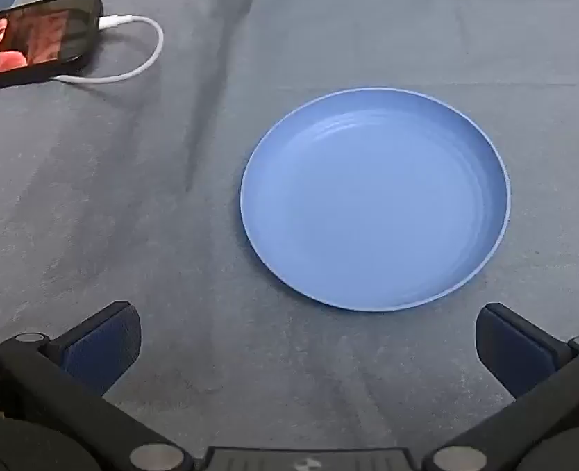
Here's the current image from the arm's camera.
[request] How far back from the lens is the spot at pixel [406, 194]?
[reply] I'd say 380 mm.
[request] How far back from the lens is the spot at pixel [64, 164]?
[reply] I'd say 278 mm.
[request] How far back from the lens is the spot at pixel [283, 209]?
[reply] I'd say 384 mm.
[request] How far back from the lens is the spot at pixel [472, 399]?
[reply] I'd say 307 mm.
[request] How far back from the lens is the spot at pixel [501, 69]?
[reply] I'd say 437 mm.
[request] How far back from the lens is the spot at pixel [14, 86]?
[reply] I'd say 284 mm.
